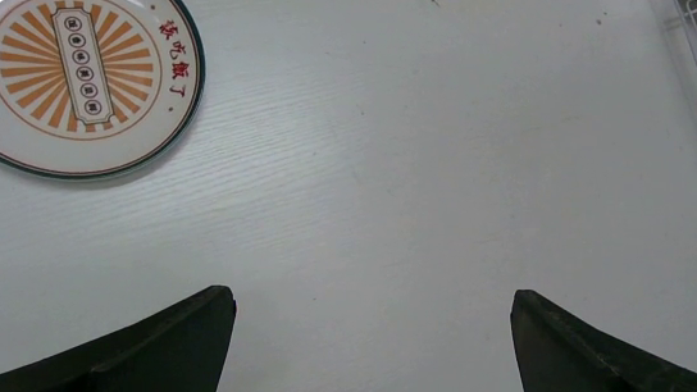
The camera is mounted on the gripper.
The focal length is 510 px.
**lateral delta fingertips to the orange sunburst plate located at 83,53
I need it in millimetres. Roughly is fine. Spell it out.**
left by two hundred twenty-two millimetres

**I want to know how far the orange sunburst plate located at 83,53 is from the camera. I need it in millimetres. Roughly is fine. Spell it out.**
three hundred seventy millimetres

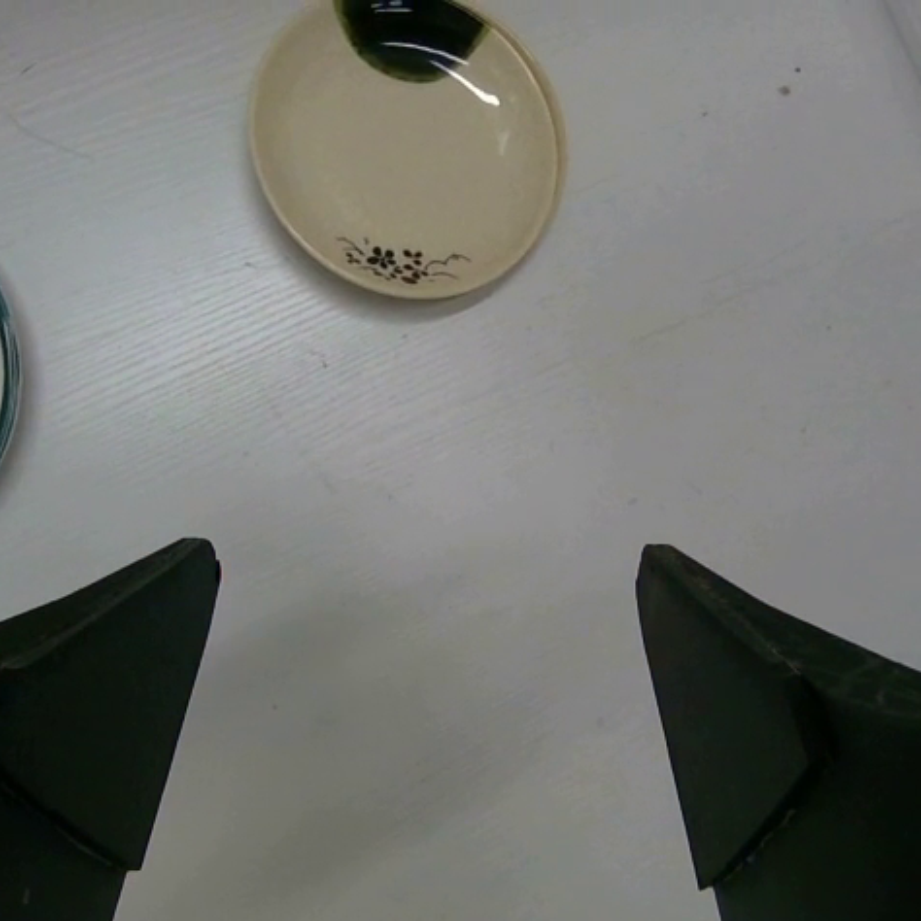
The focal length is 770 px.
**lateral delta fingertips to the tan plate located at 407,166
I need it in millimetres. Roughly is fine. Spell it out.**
left by eighteen millimetres

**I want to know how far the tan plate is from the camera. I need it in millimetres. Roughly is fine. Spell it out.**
three hundred eighty millimetres

